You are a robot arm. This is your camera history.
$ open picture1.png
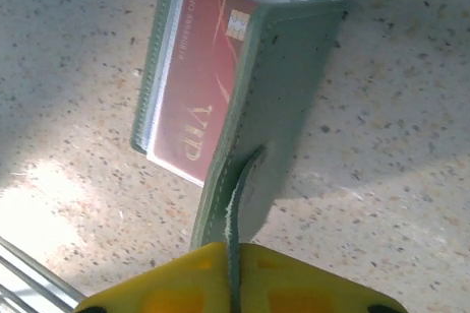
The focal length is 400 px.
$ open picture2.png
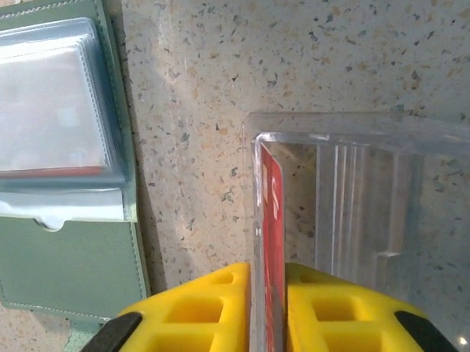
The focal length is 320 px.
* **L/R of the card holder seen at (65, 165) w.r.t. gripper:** Left.
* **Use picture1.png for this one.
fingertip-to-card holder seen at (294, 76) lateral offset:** 0.020 metres to the right.
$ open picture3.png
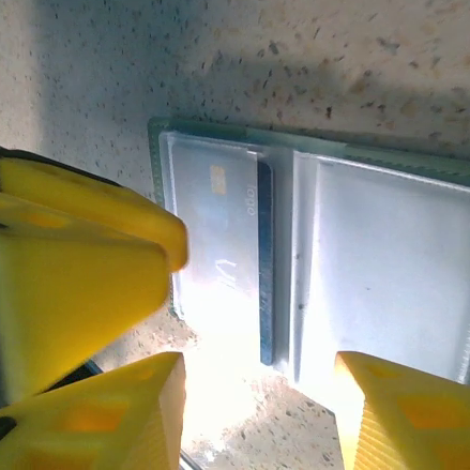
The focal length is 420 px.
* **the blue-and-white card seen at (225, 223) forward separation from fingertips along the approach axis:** 0.079 metres.
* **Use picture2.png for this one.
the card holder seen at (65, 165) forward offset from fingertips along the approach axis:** 0.061 metres.
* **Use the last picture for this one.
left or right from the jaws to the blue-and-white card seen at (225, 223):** Left.
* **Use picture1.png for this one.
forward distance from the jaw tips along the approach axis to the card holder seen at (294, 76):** 0.060 metres.
